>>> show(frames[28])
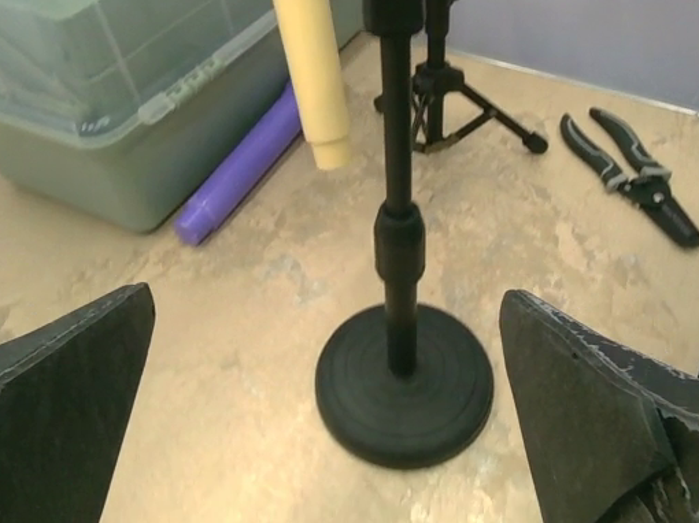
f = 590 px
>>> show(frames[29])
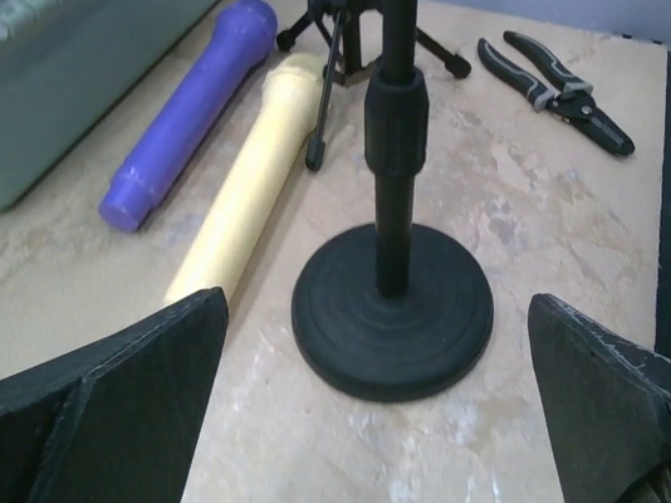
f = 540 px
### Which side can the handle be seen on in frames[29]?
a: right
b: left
a

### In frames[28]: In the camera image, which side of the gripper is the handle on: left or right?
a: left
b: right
b

